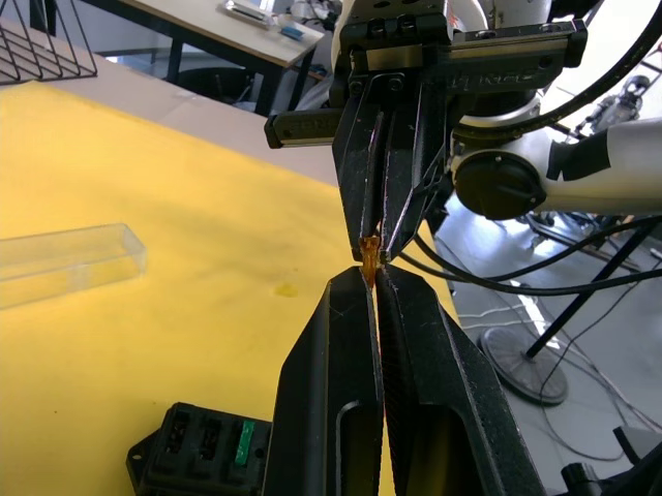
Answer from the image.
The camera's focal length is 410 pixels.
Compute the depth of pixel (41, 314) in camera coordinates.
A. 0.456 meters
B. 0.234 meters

B. 0.234 meters

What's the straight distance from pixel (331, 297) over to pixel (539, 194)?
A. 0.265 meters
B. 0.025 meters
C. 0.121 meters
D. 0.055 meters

A. 0.265 meters

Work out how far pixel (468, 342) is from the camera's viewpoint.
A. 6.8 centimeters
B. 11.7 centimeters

A. 6.8 centimeters

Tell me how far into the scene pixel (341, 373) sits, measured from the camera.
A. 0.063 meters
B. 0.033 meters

A. 0.063 meters

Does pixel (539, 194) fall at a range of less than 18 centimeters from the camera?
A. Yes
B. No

B. No

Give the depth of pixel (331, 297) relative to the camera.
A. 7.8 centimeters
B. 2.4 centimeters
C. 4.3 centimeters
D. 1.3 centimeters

A. 7.8 centimeters

